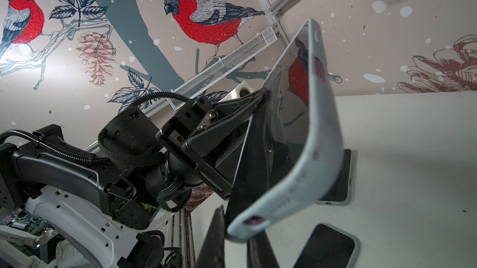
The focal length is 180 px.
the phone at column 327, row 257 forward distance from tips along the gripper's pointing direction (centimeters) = 10.3
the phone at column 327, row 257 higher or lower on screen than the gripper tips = lower
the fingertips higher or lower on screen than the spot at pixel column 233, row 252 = higher
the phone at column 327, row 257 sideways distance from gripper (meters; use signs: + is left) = -0.146
